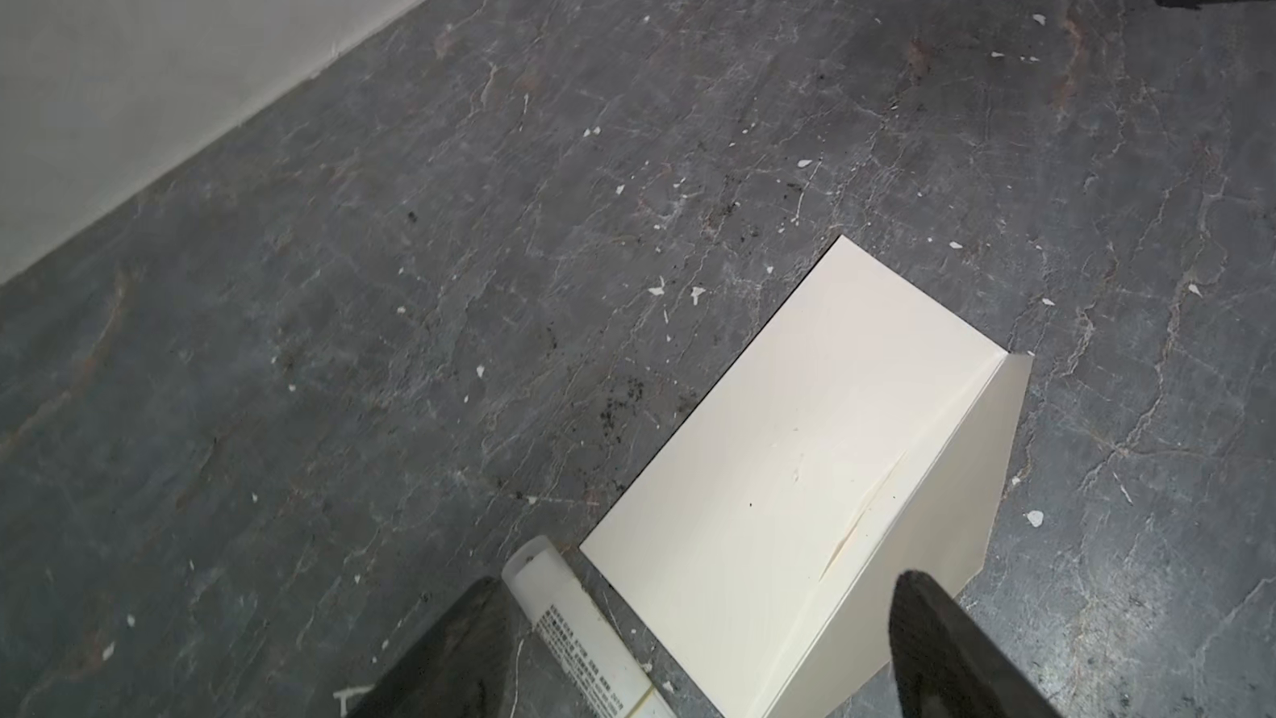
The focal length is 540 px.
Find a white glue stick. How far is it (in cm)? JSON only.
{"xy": [635, 715], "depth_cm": 22.3}
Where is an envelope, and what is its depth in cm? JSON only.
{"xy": [828, 477], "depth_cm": 27.5}
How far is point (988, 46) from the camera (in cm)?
38.2
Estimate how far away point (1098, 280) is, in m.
0.306
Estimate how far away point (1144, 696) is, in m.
0.230
